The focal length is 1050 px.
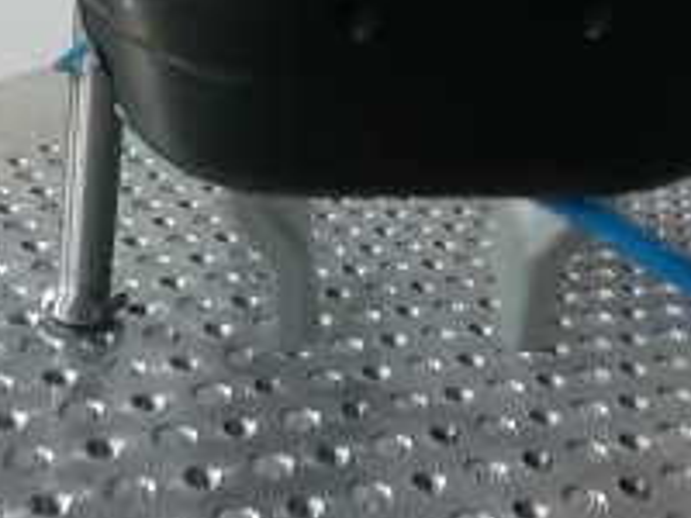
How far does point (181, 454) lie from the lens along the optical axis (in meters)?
0.20

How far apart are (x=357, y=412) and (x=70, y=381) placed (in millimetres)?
62

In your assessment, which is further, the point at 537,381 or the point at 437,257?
the point at 437,257

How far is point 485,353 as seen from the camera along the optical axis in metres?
0.26

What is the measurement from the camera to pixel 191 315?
0.26 meters

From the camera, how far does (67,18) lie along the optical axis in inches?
48.39

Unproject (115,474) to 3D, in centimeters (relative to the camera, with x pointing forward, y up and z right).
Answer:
(19.0, -3.9, -4.2)

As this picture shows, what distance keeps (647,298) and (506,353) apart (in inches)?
3.01

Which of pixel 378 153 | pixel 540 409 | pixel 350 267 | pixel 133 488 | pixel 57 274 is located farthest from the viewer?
pixel 350 267

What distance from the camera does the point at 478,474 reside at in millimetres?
213

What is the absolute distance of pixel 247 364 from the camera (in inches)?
9.55

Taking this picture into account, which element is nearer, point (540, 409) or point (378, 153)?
point (378, 153)

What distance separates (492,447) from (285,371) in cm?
5.0

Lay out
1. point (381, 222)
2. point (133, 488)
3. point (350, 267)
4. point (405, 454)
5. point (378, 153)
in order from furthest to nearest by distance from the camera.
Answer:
point (381, 222), point (350, 267), point (405, 454), point (133, 488), point (378, 153)

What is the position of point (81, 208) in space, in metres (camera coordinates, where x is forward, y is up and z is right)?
(0.233, 0.011, -0.059)

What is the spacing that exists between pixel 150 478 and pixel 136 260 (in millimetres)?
103

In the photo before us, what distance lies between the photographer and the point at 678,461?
23.0 cm

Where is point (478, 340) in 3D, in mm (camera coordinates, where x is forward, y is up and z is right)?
(272, -21, 34)

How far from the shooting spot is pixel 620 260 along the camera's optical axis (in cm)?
35.2

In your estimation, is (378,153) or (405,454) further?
(405,454)

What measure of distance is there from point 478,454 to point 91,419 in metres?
0.08

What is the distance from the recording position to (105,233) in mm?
238

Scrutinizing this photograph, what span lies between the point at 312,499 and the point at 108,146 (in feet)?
0.30
